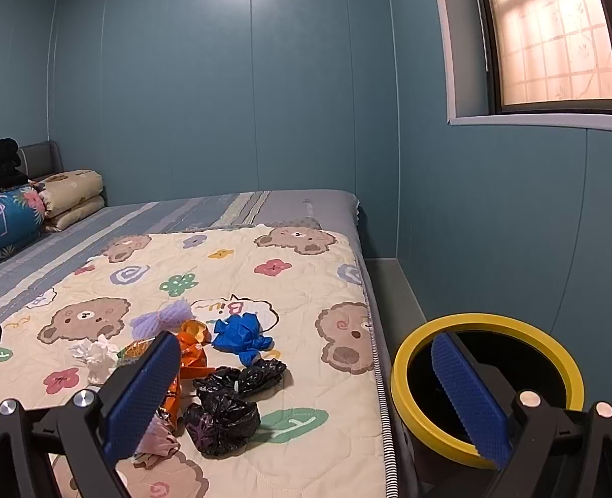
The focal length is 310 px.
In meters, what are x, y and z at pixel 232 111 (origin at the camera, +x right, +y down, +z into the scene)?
(-0.452, -0.841, 1.751)

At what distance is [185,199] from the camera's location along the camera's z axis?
6.330 ft

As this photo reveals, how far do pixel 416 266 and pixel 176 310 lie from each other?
49.82 inches

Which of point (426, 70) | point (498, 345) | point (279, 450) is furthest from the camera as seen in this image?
point (426, 70)

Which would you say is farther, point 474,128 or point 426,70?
point 426,70

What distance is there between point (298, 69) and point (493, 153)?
1.367 metres

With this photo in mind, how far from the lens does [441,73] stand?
0.942 metres

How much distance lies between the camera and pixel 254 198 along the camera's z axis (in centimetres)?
170.8

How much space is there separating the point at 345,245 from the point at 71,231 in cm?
155.6

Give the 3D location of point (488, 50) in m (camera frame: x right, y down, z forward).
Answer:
(0.652, -0.705, 0.804)

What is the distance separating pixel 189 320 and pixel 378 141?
1588 mm

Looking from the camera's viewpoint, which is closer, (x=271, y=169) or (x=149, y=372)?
(x=149, y=372)

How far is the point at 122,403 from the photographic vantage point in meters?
0.071

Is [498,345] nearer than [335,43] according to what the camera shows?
Yes

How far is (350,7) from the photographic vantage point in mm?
1457

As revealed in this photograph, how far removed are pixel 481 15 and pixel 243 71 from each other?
1378mm

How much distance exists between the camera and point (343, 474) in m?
0.241

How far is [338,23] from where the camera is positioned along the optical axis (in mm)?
1503

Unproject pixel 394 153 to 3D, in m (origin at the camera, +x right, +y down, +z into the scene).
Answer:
(0.530, -0.574, 1.765)

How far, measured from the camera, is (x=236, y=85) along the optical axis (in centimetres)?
169.0

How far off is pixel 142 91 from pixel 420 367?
2212 millimetres

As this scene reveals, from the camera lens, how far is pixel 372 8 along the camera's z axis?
4.738ft

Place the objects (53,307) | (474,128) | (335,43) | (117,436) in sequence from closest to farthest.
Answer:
(117,436) < (53,307) < (474,128) < (335,43)
